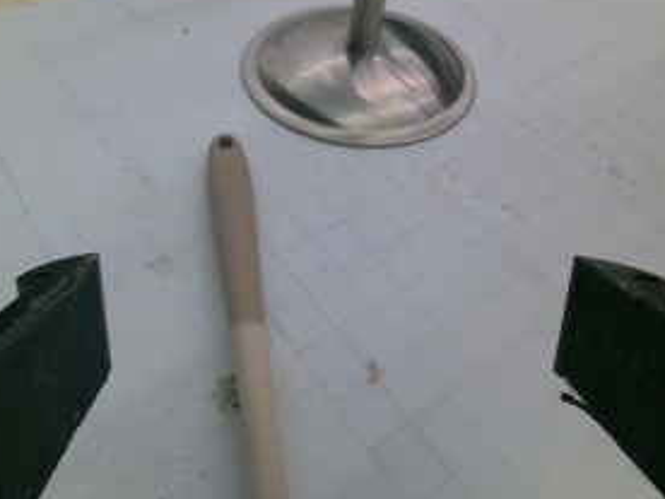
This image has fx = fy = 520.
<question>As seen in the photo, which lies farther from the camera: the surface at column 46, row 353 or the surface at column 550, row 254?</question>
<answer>Probably the surface at column 550, row 254.</answer>
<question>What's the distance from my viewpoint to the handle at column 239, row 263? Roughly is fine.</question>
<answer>The handle at column 239, row 263 sits about 23 centimetres away.</answer>
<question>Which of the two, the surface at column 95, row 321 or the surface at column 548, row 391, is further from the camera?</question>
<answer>The surface at column 548, row 391 is more distant.</answer>
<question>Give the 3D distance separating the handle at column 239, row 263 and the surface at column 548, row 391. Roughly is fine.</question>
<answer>About 14 centimetres apart.</answer>
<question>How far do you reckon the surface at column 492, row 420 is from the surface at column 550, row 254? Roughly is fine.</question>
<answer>Close to 9 centimetres.</answer>
